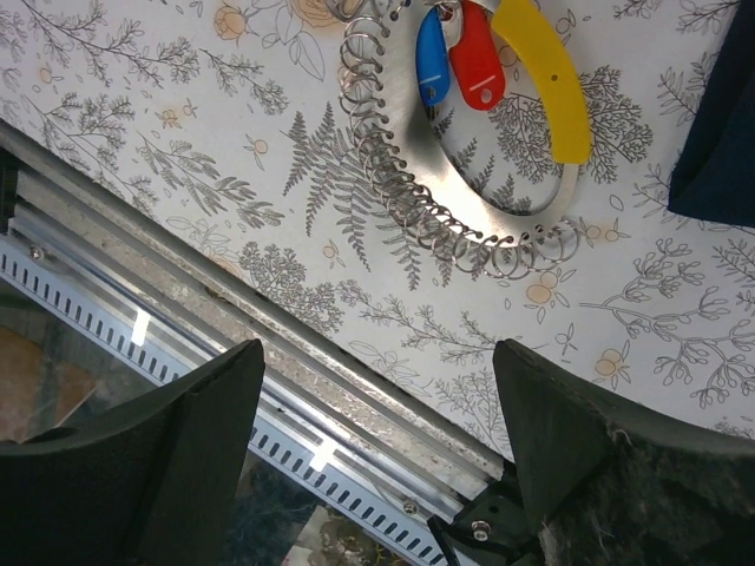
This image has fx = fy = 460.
Operator: The dark navy cloth at (714, 173): which way does the red tag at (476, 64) have to move to get there, right or left?
Options: left | right
Robot: right
Operator: The dark navy cloth at (714, 173) stays where it is. Does the red tag need to move up or down in the image to get there?
Options: up | down
Robot: down
